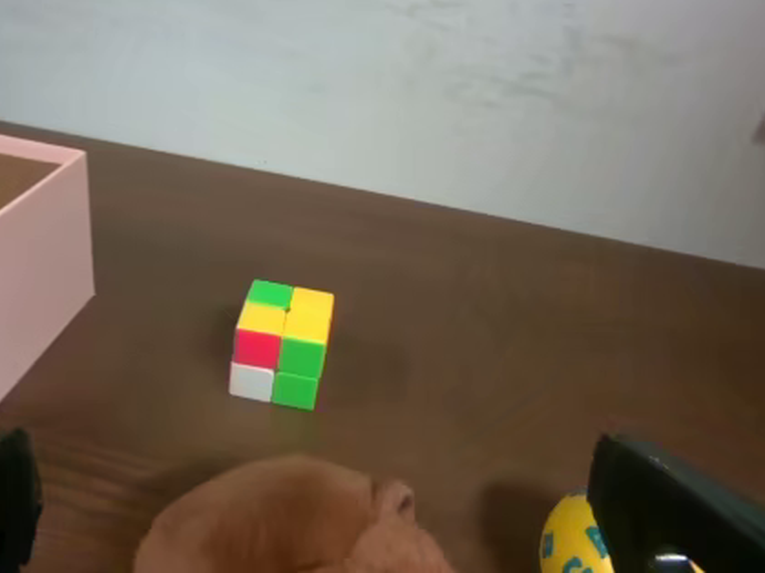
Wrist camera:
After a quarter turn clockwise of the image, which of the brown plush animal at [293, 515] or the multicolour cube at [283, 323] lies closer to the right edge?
The multicolour cube
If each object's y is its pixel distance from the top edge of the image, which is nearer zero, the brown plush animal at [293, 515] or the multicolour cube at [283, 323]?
The multicolour cube
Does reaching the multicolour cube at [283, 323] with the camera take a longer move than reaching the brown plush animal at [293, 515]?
Yes
